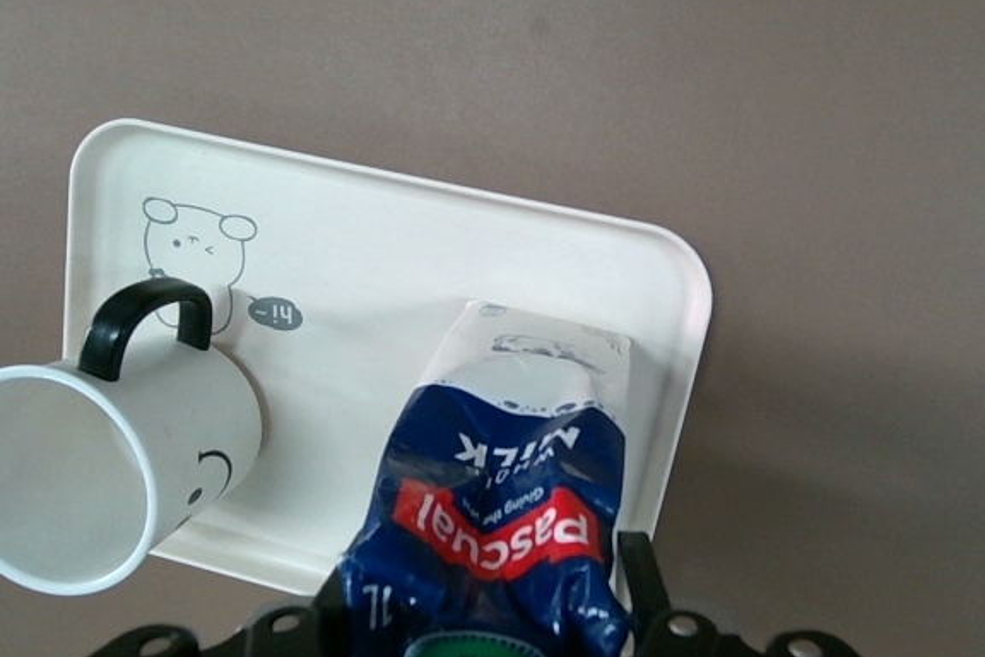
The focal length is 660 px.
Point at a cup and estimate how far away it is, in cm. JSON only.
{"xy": [112, 459], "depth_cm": 32.5}
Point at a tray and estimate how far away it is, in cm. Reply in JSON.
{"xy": [336, 267], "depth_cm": 31.5}
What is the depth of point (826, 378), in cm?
29.9
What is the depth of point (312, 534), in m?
0.346
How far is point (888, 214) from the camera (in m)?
0.283
